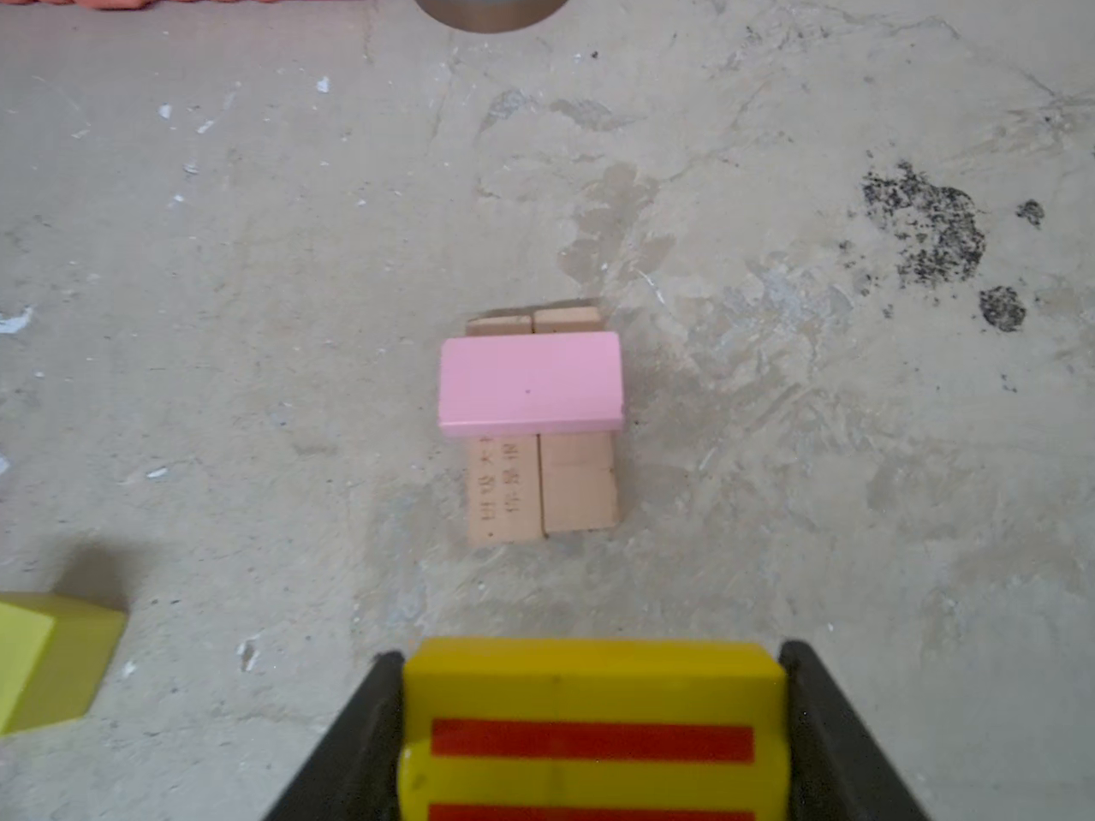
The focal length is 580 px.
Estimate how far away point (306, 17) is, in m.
0.285
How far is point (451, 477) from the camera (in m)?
0.208
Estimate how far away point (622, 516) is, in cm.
20.3
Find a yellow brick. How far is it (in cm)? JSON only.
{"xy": [11, 674], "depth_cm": 16.0}
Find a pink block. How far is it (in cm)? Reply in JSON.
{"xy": [525, 381], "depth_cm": 18.9}
